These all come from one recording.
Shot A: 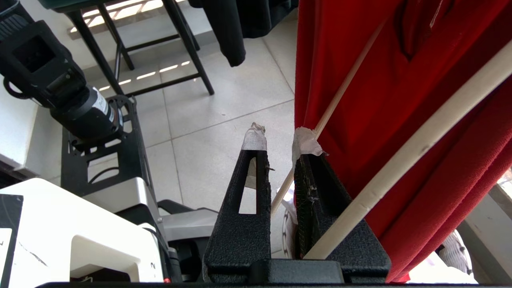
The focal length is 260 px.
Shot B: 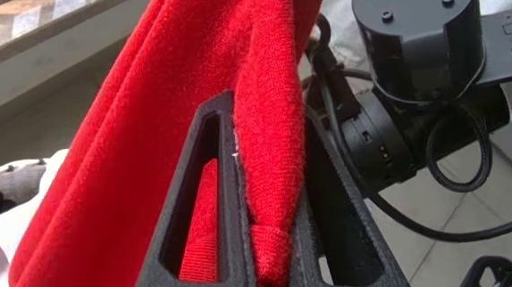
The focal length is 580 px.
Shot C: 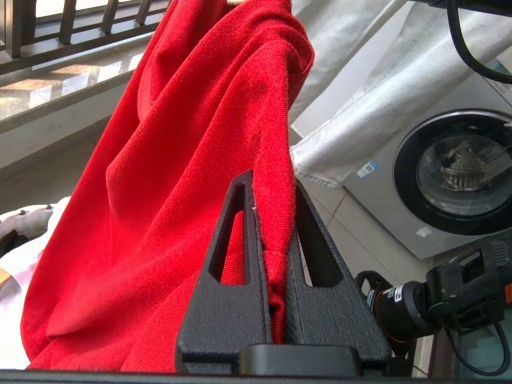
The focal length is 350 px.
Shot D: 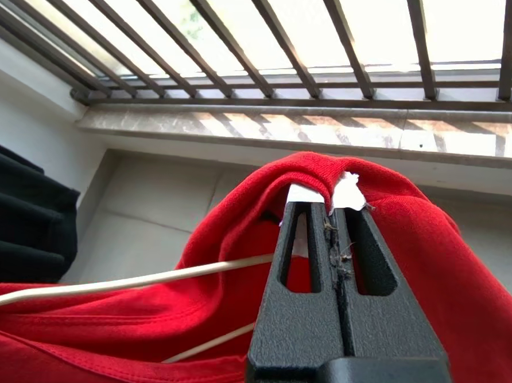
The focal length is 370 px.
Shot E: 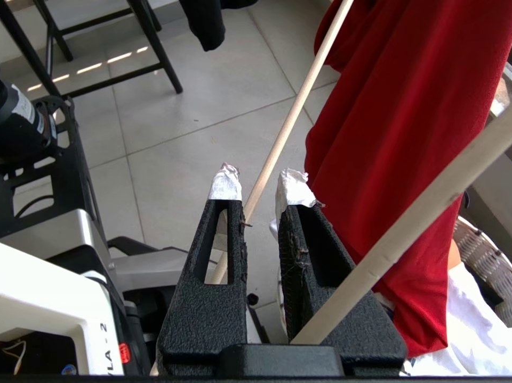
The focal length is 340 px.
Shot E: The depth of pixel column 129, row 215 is 105.3 centimetres.
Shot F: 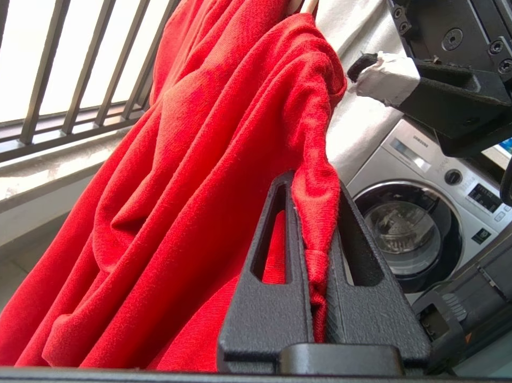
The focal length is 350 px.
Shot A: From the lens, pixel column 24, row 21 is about 33.7 centimetres away.
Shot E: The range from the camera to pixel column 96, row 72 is 136.4 centimetres.
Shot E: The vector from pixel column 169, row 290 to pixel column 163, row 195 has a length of 46.3 centimetres.
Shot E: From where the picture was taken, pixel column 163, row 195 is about 106.9 centimetres away.
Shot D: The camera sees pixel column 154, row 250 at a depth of 141.0 centimetres.
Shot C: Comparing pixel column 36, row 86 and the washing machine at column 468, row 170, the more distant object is the washing machine at column 468, row 170.
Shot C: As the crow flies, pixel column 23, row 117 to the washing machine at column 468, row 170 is 155.2 centimetres.
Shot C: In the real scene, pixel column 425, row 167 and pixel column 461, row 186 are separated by 17.3 centimetres, point to point.
